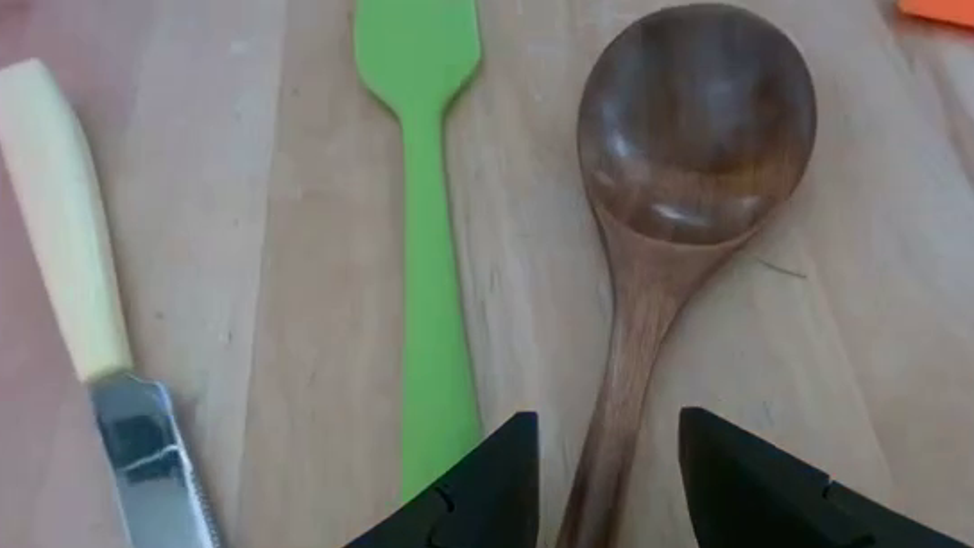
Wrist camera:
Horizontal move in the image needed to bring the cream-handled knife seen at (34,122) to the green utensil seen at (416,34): right.
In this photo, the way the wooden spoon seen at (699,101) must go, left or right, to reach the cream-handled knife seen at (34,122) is left.
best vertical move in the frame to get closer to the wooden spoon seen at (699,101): up
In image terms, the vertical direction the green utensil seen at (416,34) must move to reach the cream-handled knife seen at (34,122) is down.
